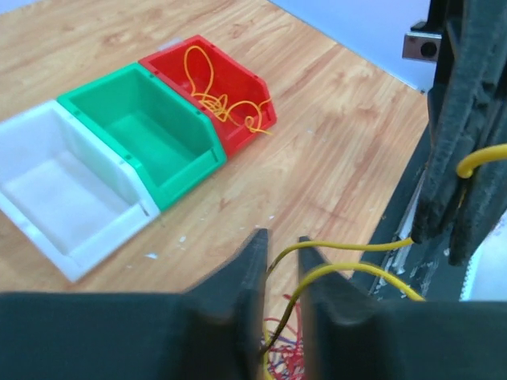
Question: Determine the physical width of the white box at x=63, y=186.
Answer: About 4.8 inches across.

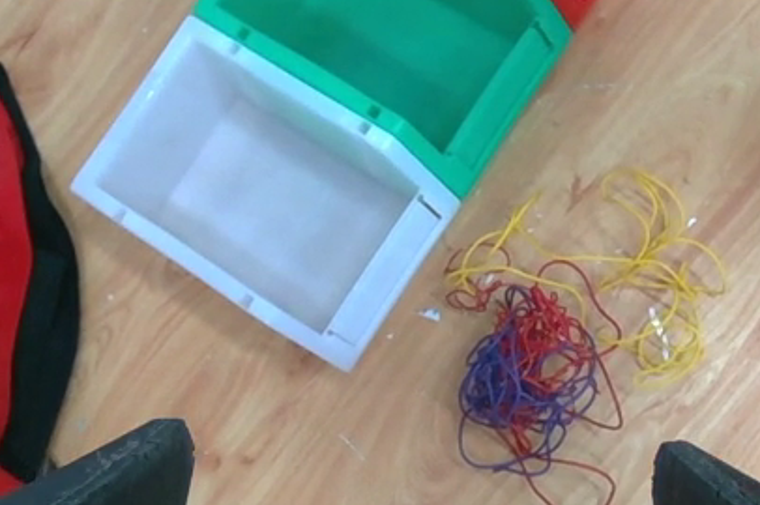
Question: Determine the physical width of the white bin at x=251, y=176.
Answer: About 4.7 inches across.

